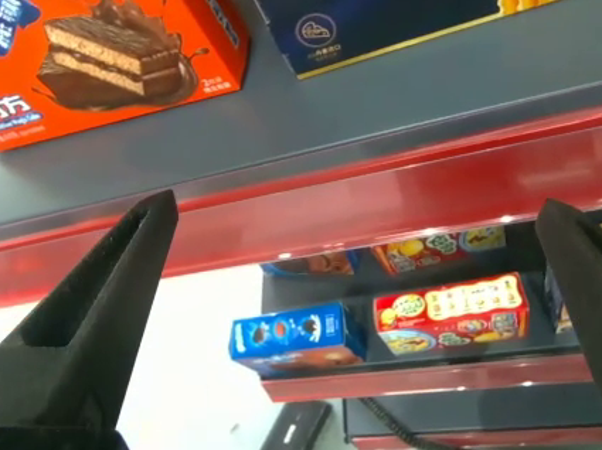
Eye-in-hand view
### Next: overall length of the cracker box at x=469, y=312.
~5.9 inches

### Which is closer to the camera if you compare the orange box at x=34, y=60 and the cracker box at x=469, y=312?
The orange box

